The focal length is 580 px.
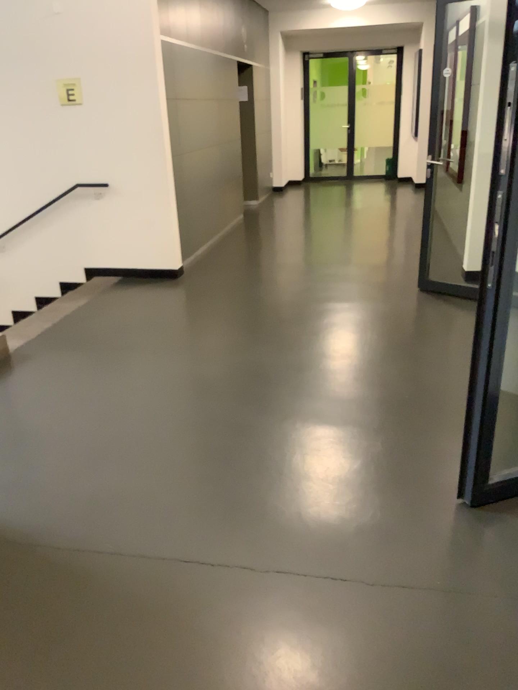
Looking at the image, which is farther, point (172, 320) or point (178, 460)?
point (172, 320)

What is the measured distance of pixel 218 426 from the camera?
9.63 feet

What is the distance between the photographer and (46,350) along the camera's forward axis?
400 cm

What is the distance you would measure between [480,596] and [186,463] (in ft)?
4.33

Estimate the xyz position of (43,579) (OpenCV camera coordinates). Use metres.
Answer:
(-0.74, 0.84, 2.00)

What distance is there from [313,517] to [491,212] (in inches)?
50.4

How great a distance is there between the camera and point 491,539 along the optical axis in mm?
2084

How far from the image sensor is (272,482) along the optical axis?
2.46 m

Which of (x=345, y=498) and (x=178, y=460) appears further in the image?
(x=178, y=460)

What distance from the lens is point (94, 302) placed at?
4949 millimetres

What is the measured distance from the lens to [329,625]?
1768 mm

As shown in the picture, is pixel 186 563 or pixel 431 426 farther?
pixel 431 426

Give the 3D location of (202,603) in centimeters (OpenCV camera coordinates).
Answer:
(-18, 86, 186)

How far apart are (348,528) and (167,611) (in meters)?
0.72

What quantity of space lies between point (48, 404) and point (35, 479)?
761mm

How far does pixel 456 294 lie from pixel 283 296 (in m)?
1.41

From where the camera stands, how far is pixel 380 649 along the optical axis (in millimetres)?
1682

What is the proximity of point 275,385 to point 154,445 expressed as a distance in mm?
855

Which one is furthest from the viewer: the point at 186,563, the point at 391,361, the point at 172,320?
the point at 172,320

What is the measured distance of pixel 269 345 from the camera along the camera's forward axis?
3.92m

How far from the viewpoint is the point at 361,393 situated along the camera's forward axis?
3207 millimetres

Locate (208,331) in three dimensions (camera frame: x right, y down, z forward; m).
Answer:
(-0.37, -0.04, 4.21)

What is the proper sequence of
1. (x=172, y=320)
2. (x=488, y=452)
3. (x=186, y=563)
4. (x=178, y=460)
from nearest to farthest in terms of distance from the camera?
(x=186, y=563) < (x=488, y=452) < (x=178, y=460) < (x=172, y=320)
